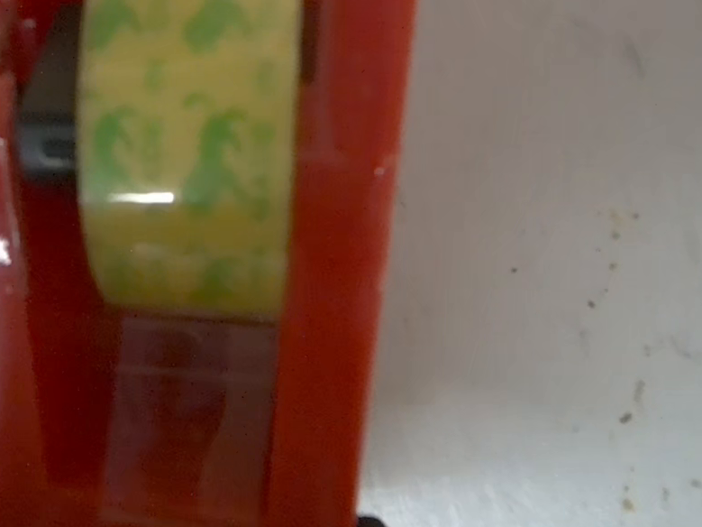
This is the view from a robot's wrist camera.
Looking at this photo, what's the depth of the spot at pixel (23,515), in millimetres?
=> Roughly 71 millimetres.
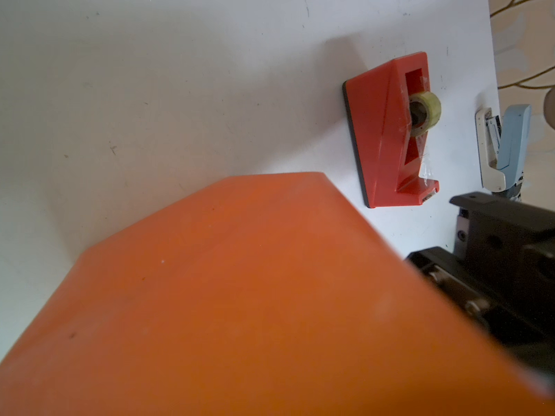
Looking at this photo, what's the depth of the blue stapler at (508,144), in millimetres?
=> Roughly 445 millimetres.
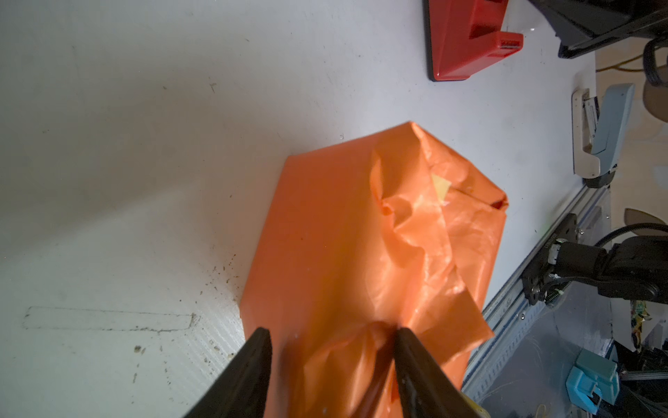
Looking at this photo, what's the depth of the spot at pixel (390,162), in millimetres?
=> Roughly 82 millimetres.
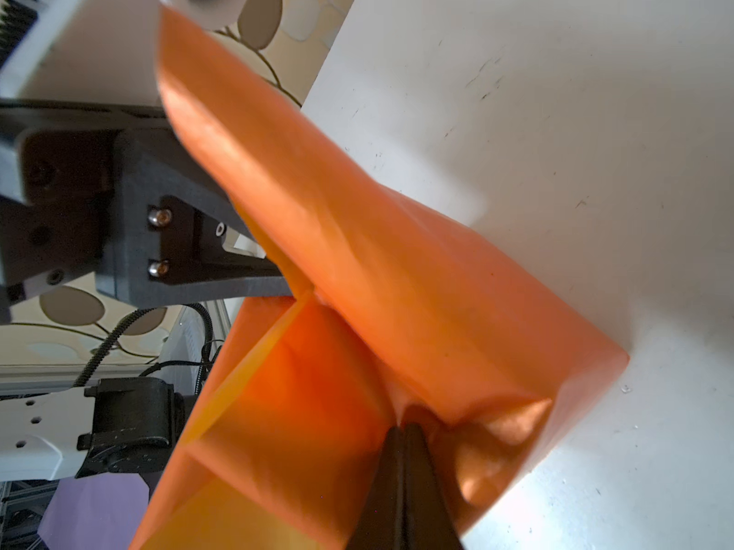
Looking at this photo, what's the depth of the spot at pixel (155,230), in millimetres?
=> Roughly 128 millimetres.
